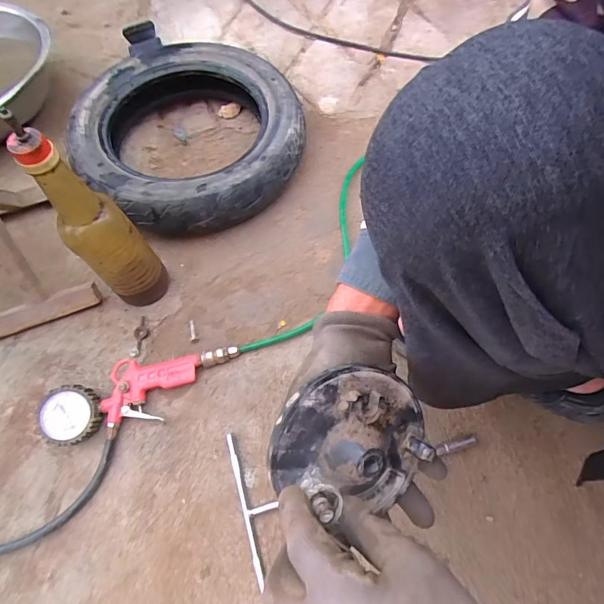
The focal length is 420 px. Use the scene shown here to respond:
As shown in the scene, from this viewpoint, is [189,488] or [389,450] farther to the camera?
[189,488]

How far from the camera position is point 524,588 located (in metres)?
0.458

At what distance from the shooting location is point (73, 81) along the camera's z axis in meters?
0.838

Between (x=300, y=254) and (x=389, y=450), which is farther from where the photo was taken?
(x=300, y=254)

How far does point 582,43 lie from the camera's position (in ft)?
0.512

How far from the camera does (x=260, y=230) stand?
2.175ft

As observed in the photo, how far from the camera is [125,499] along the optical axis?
1.641 feet

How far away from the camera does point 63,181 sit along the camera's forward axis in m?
0.404

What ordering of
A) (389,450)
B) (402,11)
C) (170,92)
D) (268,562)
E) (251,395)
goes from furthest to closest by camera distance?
(402,11) > (170,92) > (251,395) > (268,562) > (389,450)

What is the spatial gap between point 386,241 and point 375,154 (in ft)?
0.140

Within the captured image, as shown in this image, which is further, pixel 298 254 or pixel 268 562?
pixel 298 254

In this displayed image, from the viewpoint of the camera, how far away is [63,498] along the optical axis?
50.4 centimetres

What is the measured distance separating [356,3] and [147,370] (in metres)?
0.883

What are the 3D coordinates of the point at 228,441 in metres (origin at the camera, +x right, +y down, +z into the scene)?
(-0.091, 0.173, 0.515)

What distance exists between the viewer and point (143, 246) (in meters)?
0.533

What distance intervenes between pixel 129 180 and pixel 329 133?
1.216 feet

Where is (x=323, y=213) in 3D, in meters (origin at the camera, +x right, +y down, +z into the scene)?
(0.035, -0.146, 0.682)

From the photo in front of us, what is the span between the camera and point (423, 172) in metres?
0.174

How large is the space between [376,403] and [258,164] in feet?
1.452

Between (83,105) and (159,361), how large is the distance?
444mm

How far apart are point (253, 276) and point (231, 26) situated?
59.3cm

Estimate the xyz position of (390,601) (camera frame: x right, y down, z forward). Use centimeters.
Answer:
(4.5, 15.2, 21.1)

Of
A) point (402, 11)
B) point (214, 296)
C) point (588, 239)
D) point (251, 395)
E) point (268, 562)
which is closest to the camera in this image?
point (588, 239)
